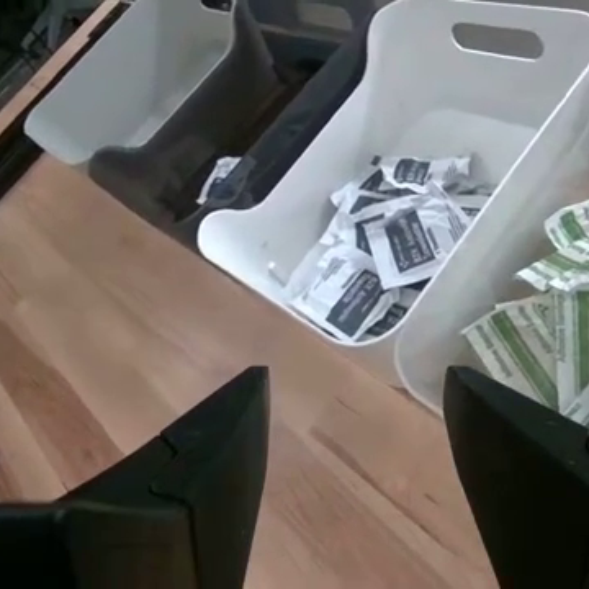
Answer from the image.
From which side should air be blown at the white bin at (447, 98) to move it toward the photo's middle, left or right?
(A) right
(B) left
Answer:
A
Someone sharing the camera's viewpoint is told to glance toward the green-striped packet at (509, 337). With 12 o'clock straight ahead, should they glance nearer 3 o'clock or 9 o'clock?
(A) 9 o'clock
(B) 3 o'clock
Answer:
B
